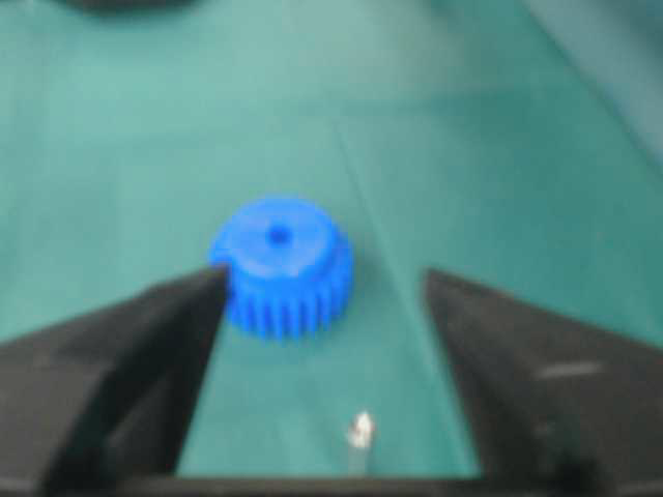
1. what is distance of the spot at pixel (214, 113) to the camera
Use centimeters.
The camera is 51.6 cm from the spot at pixel (214, 113).
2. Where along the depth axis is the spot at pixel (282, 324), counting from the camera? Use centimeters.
36.4 cm, roughly.
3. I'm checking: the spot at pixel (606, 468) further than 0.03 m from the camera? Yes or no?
yes
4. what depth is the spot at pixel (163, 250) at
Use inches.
Depth: 16.4 in.
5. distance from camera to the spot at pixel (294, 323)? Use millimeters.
It's roughly 364 mm from the lens.
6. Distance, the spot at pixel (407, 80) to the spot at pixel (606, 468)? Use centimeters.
I'd say 50.0 cm.
